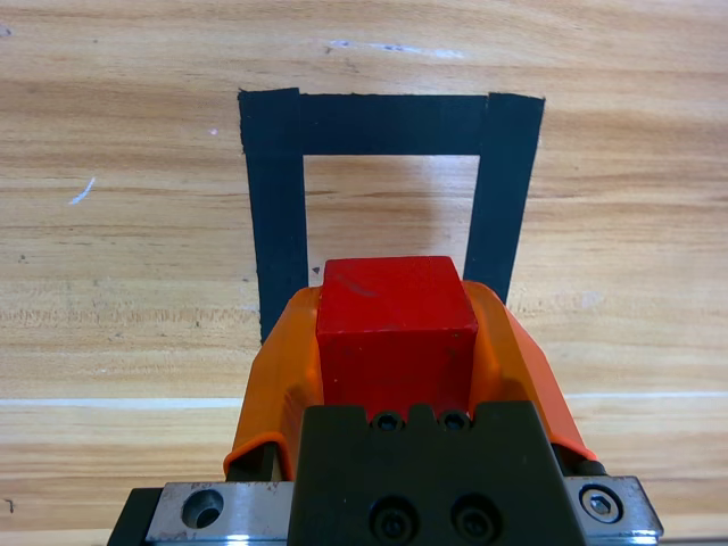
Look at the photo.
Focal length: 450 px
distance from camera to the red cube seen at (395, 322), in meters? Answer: Looks like 0.111 m.
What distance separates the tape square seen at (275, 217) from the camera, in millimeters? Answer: I'd estimate 166 mm.
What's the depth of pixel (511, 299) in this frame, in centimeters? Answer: It's roughly 18.6 cm from the lens.
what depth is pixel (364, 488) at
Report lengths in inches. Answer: It's roughly 2.6 in from the lens.
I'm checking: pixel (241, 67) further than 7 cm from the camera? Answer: yep
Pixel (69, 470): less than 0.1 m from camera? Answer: nope
